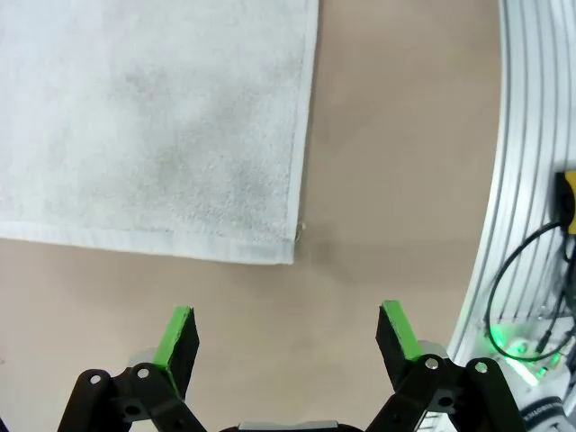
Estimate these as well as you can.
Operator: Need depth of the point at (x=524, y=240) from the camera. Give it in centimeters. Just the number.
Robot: 35.5
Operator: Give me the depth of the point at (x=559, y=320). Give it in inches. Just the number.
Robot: 13.5
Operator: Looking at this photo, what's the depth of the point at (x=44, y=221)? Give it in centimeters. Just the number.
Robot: 21.7
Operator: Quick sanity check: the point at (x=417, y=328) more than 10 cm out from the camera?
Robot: Yes
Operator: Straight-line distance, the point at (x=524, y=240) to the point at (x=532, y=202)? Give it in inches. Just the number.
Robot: 2.0
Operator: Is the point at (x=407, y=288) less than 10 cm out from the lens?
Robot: No
